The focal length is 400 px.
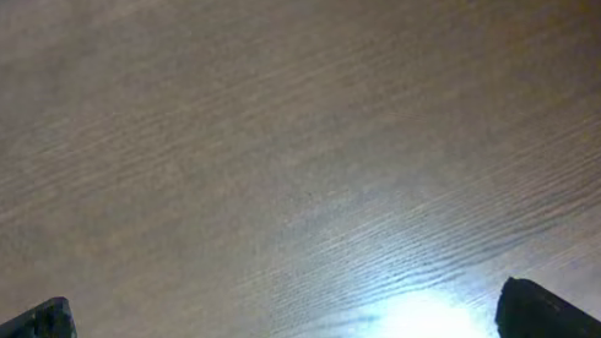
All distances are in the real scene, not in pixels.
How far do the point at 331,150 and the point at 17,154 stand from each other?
0.712ft

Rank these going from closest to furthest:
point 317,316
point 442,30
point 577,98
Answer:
point 317,316, point 442,30, point 577,98

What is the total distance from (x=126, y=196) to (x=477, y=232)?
26.8 centimetres

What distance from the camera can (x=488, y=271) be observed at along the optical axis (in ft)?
1.07

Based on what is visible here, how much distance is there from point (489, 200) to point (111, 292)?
0.29 m

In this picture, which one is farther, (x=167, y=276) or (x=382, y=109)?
(x=382, y=109)

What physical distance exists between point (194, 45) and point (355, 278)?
0.678 ft

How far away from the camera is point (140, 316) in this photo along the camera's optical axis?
0.27 meters

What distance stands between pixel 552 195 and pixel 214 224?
0.901 ft

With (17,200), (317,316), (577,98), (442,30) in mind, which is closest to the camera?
(17,200)

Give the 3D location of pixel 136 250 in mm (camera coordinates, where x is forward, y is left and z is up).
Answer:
(266, 113, -57)

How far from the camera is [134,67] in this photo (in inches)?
10.51

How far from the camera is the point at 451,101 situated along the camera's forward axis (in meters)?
0.32

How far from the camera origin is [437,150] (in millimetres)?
318

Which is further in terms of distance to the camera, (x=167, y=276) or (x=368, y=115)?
(x=368, y=115)

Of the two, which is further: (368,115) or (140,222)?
(368,115)

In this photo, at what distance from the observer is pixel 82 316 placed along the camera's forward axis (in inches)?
10.13

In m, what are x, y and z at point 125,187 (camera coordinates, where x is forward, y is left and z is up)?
(0.265, 0.121, -0.013)

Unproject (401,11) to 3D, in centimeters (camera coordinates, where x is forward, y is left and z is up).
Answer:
(31.2, -7.7, 12.0)

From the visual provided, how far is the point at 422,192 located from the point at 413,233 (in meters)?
0.03

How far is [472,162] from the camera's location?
325 millimetres

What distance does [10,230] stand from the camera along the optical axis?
0.811 feet

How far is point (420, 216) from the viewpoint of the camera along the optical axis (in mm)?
314
